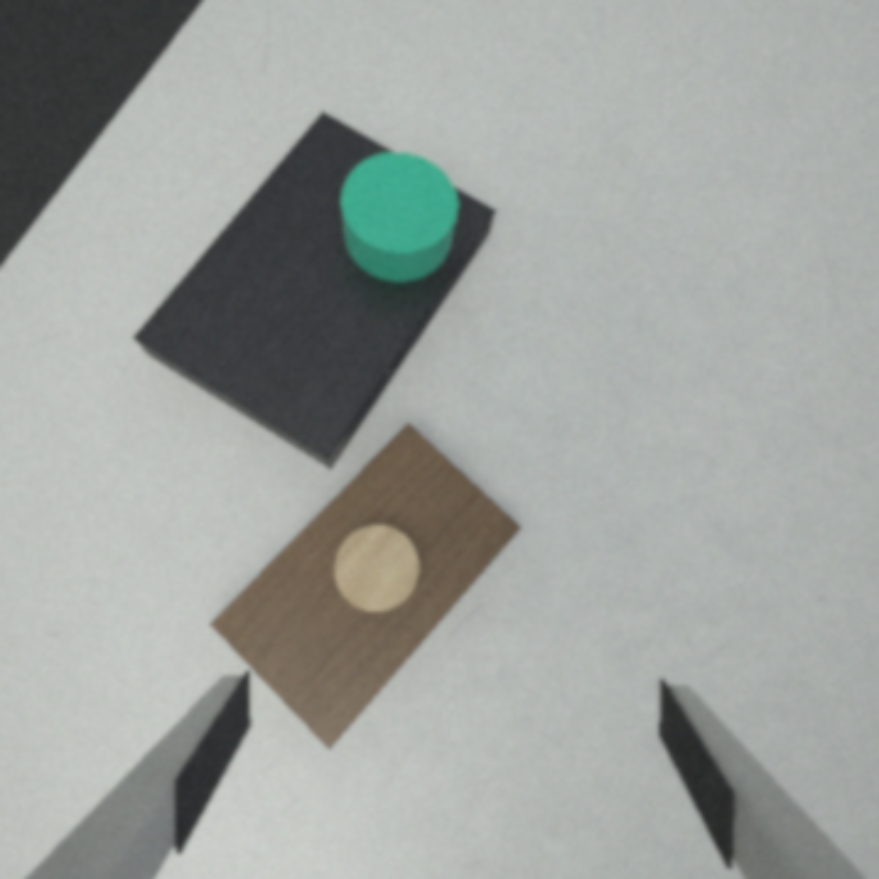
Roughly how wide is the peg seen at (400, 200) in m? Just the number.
0.049
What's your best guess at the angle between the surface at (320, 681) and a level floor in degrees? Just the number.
0
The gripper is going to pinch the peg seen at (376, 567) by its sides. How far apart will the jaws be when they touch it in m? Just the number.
0.033
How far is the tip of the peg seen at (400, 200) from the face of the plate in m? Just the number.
0.026
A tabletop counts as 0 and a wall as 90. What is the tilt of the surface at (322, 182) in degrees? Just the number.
0
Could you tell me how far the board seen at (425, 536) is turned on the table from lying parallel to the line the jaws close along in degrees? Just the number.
48
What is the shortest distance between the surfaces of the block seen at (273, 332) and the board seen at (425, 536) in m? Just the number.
0.011
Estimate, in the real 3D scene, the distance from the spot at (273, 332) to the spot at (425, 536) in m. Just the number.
0.108
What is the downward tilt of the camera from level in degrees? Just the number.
76
